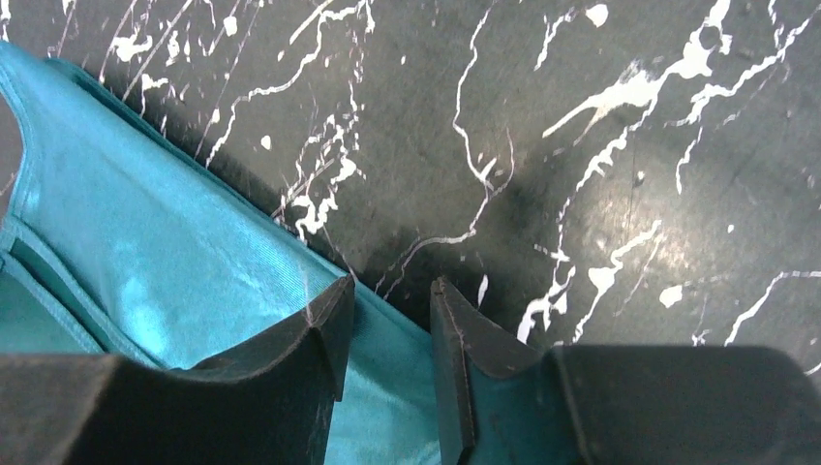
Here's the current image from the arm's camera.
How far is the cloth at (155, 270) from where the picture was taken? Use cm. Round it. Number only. 18
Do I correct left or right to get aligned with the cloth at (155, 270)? left
